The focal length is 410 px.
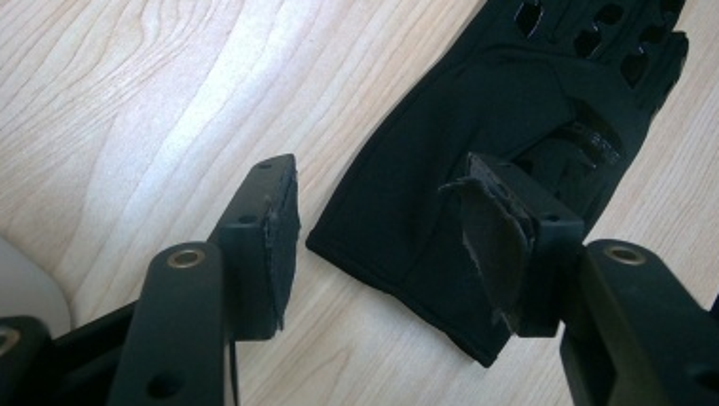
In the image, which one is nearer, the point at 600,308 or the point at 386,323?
the point at 600,308

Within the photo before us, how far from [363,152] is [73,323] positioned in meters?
0.129

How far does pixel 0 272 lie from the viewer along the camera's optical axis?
123mm

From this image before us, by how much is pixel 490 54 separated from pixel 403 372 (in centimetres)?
14.3

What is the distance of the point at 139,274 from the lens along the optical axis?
0.159 m

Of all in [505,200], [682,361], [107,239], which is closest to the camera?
[682,361]

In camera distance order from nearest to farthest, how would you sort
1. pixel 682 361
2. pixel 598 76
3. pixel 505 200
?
1. pixel 682 361
2. pixel 505 200
3. pixel 598 76

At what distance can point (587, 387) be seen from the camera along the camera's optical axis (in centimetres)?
6.8

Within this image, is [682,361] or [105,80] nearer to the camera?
[682,361]

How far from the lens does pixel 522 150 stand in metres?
0.174

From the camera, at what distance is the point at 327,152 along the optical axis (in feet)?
0.585

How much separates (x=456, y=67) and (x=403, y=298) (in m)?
0.103

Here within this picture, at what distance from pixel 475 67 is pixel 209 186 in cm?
12.5

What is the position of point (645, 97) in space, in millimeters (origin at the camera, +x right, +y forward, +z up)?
(133, 190, 49)

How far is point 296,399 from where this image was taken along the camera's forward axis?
0.522 ft

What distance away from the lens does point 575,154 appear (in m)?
0.177

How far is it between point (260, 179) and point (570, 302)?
0.072m

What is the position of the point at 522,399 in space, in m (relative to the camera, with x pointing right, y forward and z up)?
(0.068, 0.172, -0.081)

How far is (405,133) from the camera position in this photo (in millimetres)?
171

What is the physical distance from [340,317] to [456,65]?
120 millimetres

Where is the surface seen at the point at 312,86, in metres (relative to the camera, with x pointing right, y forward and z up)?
(-0.021, 0.183, 0.052)

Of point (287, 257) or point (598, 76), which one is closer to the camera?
point (287, 257)

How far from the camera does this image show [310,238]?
16.3cm
